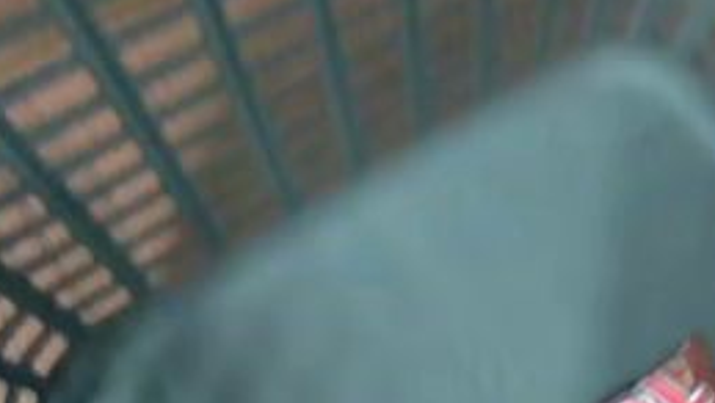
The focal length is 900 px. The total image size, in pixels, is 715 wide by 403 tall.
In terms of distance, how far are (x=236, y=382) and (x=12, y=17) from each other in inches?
8.34

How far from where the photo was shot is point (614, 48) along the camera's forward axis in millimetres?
461

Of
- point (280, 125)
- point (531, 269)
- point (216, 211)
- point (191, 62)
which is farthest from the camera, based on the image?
point (531, 269)

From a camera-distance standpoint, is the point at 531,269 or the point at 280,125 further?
the point at 531,269

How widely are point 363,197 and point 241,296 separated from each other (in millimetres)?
73

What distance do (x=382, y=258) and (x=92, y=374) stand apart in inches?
5.38

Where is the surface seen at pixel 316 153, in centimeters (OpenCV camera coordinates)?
(-1.6, -2.1, 40.3)

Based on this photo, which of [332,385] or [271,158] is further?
[332,385]

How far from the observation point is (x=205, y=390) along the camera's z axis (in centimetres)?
42.2

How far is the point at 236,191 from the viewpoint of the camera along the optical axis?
39.4 cm

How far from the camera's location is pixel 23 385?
39.5 centimetres

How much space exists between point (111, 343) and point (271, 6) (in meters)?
0.191

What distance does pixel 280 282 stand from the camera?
43.7 cm

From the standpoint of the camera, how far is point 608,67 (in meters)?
0.465

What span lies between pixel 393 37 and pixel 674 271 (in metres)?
0.184

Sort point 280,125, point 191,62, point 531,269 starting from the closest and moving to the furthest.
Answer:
point 191,62 < point 280,125 < point 531,269

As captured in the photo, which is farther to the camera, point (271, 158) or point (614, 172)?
point (614, 172)

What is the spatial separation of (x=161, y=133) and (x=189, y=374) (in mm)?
136

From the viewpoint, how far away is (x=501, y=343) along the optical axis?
0.418 metres

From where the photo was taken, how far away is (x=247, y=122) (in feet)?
1.176

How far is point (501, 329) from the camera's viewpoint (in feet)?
1.382

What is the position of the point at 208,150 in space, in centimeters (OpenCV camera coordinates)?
(-5.4, -1.9, 35.9)

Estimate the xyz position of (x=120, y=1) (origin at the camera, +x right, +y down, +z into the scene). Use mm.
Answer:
(-65, -57, 273)
